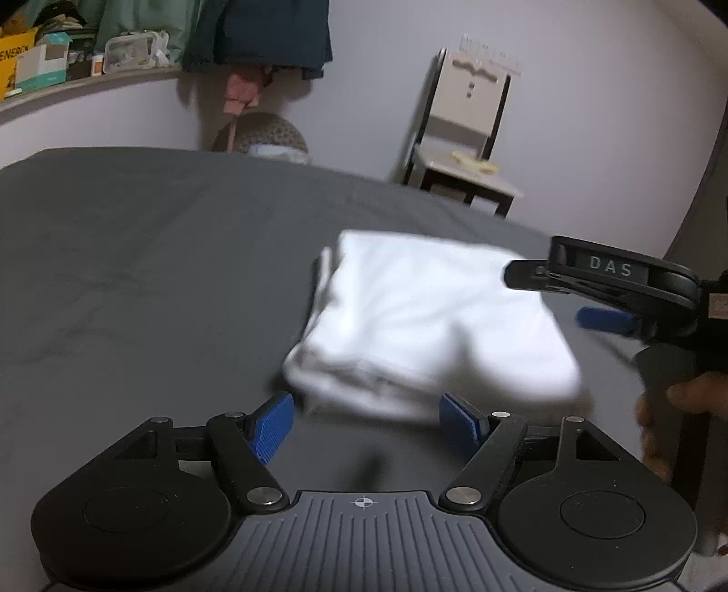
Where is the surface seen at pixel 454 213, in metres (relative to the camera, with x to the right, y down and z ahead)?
(0.142, -0.160, 0.487)

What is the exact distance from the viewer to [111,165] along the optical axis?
1.206ft

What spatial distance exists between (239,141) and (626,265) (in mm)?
1735

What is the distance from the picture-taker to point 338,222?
357 mm

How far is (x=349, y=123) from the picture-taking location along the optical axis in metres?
1.523

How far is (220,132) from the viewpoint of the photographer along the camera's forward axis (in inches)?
54.57

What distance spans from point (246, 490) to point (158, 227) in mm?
289

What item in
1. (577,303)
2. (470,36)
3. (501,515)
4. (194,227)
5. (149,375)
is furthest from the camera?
(470,36)

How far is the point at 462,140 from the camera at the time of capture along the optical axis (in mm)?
1524

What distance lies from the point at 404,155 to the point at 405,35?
0.662m

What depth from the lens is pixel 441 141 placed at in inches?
60.30

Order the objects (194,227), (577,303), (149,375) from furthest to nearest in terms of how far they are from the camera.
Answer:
1. (577,303)
2. (194,227)
3. (149,375)

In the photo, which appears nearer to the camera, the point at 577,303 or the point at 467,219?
the point at 577,303

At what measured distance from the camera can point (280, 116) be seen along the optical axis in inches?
57.92

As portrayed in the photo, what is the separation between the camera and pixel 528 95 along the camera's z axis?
134.7 centimetres

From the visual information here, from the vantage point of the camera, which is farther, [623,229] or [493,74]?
[623,229]

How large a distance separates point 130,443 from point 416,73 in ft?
5.927

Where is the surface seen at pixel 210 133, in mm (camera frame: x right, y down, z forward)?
(-740, -919, 1385)

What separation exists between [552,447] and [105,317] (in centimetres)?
24.4

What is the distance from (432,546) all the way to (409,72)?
1813 millimetres

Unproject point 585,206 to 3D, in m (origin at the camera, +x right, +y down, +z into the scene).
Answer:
(1.387, -0.697, 1.697)

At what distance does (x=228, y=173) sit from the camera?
1.325 ft

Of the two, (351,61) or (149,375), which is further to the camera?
(351,61)
